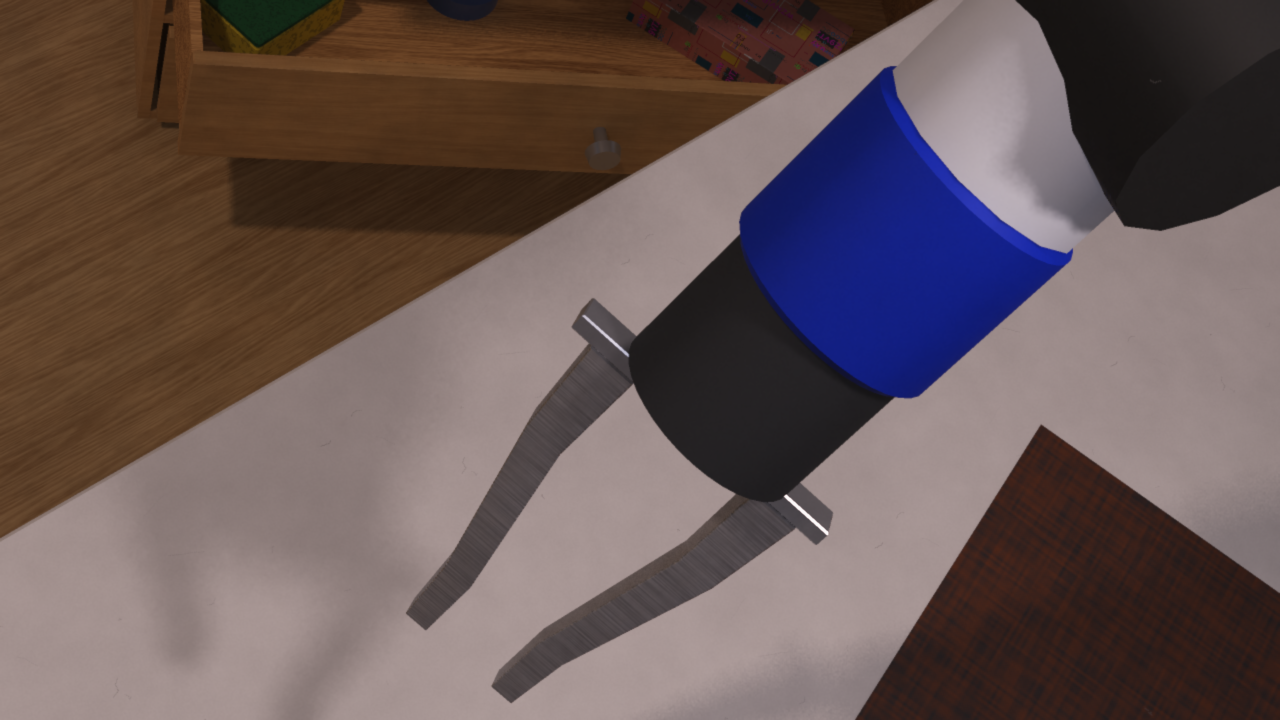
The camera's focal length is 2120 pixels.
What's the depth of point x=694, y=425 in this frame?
23.5 inches
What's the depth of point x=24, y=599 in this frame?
30.7 inches
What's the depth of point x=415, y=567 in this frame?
32.7 inches
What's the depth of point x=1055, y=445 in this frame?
37.4 inches
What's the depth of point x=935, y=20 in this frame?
42.1 inches
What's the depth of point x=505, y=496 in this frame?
25.5 inches
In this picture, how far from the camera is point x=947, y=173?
21.7 inches
